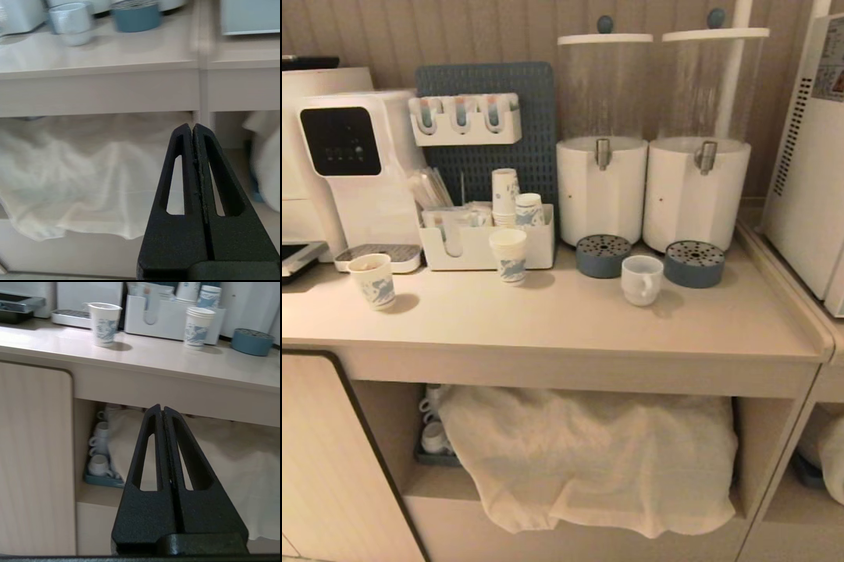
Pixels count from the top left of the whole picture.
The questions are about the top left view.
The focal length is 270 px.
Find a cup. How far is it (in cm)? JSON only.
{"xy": [72, 24], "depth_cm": 54.8}
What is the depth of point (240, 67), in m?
0.455
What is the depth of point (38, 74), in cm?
50.4
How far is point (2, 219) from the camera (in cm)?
86.5
